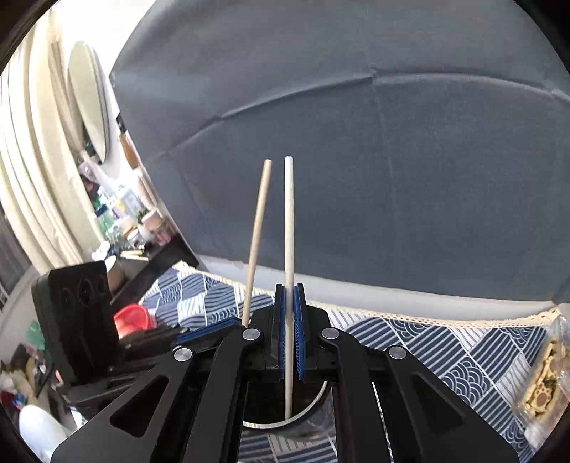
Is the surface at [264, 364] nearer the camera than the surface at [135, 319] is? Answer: yes
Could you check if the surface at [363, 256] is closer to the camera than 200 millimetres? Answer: no
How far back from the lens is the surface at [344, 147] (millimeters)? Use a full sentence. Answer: As far as I can tell, the surface at [344, 147] is 222 millimetres from the camera.
